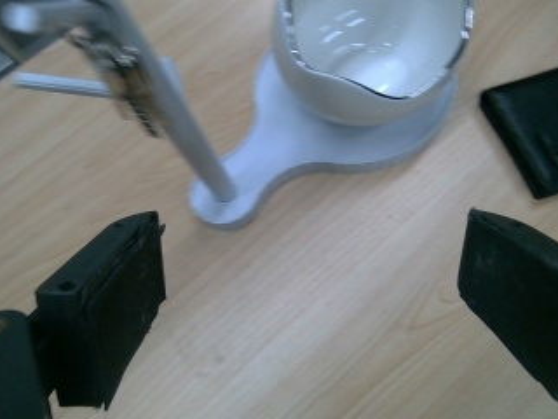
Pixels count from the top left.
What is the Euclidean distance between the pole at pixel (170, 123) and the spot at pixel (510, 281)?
~17.0 centimetres.
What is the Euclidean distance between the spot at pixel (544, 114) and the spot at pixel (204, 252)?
~27.4 centimetres.
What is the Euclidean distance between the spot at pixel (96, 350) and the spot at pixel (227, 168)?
~24.8 centimetres.
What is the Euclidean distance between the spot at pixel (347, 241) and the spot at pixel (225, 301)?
~10.0 centimetres.
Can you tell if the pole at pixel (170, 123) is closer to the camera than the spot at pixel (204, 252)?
Yep.
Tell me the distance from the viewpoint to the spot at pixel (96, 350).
~6.6 centimetres.
